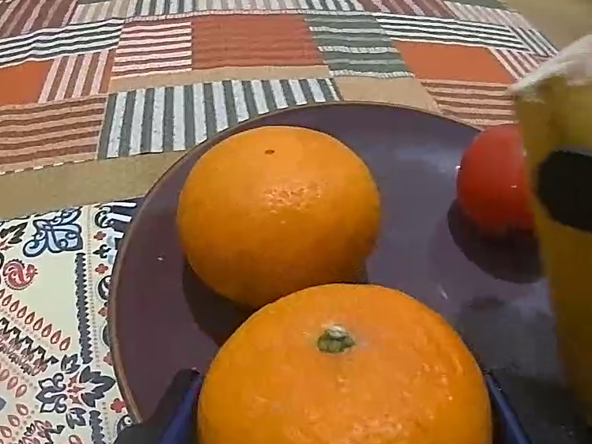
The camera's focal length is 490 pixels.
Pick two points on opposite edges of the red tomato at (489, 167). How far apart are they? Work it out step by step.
Actual size ≈ 4.1 cm
Edge pixels: (484, 130), (498, 235)
Apparent size = √((498 - 484)² + (235 - 130)²) = 106 px
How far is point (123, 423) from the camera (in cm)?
13.7
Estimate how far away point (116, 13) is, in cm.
66.5
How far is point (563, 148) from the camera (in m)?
0.100
